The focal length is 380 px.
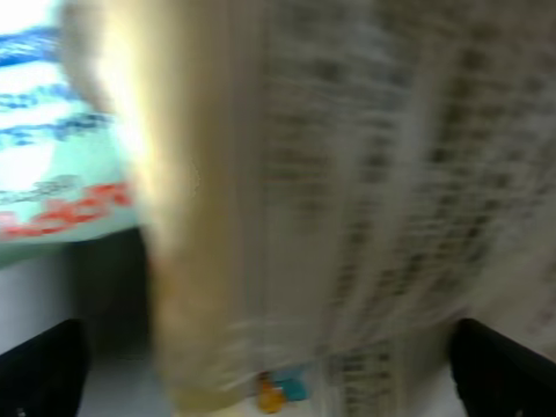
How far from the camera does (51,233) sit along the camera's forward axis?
0.220ft

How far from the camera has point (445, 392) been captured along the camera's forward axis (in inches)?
4.07

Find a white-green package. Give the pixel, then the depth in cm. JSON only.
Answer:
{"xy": [20, 127], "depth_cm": 6.0}

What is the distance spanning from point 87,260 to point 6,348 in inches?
1.21

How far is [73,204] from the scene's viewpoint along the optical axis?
66 millimetres

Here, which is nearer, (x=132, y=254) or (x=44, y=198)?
(x=44, y=198)

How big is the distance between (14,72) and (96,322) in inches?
2.69

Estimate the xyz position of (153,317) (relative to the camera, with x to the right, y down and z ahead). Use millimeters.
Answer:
(-35, 31, 106)

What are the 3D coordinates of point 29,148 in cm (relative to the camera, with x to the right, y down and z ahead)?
(-4.2, -1.0, 6.1)

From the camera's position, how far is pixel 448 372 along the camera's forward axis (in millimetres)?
102

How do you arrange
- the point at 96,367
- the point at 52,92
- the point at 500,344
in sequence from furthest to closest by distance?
1. the point at 96,367
2. the point at 500,344
3. the point at 52,92

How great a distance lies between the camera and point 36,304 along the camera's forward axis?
94 mm

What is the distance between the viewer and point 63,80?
0.060m

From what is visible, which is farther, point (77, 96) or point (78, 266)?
point (78, 266)

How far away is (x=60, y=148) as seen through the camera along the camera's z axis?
63mm

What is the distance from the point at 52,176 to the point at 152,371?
0.070 meters

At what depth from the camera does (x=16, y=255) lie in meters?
0.070
